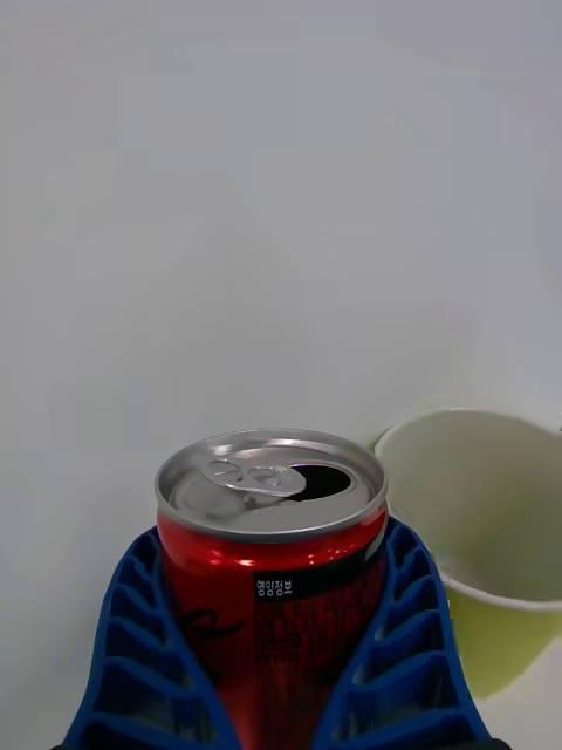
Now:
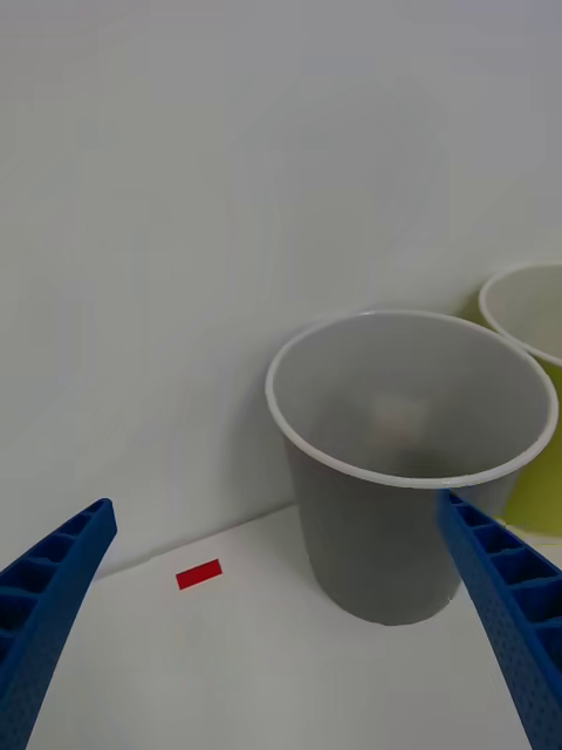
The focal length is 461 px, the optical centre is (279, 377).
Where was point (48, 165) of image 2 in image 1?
out of view
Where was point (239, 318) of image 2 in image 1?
[85, 569]
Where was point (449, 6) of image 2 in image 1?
[293, 209]
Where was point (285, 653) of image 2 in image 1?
out of view
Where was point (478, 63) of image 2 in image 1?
[335, 257]
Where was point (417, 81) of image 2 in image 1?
[268, 288]
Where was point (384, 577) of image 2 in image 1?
out of view
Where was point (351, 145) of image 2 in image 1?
[199, 368]
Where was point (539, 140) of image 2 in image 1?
[409, 309]
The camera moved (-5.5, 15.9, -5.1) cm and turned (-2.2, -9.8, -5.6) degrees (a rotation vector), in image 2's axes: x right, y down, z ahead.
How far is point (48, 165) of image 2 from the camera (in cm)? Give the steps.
Match in image 1: out of view, so can't triangulate
Estimated depth ~ 28.2 cm
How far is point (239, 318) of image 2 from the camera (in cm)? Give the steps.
Match in image 1: (85, 569)
Lens distortion: small
Corrected for the turn = (85, 569) rotated by (2.2, 9.8, 5.6) degrees = (159, 524)
Shift in y = 524 - 318 = 206 px
Pixels from centre = 524 - 377 = 147 px
Depth = (focal length * move down - pixels from centre * move ahead) / shift = (461 * 15.9 - 147 * (-5.1)) / 206 = (7329.9 - (-749.7)) / 206 = 8079.6 / 206 = 39.2 cm
